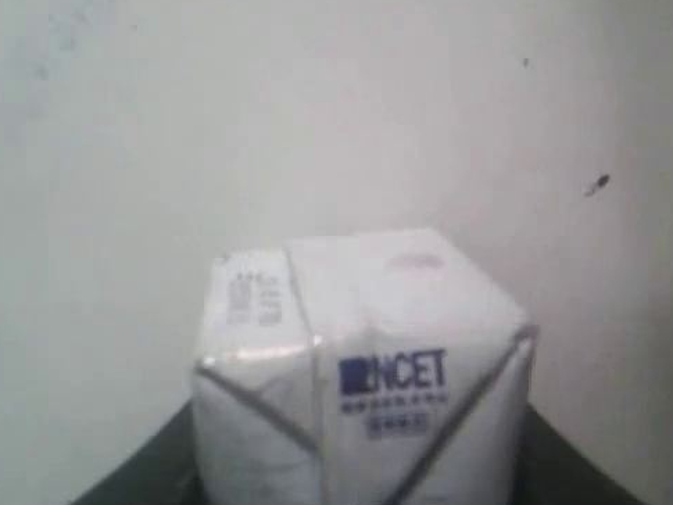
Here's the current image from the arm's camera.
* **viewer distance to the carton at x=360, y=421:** 0.075 metres
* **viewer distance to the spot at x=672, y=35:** 0.128 metres
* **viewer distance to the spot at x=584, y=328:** 0.141 metres
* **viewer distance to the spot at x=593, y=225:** 0.136 metres
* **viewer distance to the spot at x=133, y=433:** 0.141 metres
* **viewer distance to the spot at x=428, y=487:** 0.078 metres
